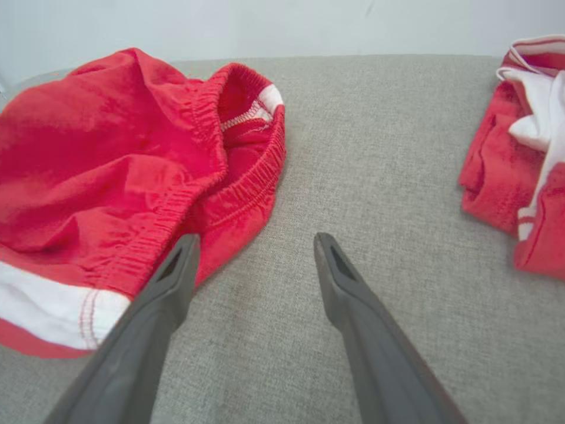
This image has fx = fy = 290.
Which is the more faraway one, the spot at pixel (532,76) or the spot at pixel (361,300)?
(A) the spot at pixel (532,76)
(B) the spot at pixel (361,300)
A
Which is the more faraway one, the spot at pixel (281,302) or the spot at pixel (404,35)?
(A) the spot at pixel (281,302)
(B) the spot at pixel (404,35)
B
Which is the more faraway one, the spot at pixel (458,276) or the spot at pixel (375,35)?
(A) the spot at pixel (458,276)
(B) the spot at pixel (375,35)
B
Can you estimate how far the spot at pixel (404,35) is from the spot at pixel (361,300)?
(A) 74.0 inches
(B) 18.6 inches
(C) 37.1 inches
B
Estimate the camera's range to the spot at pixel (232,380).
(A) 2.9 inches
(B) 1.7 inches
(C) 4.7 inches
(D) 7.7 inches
C
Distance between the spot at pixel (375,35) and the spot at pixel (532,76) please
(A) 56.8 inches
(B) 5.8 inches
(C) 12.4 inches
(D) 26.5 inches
C
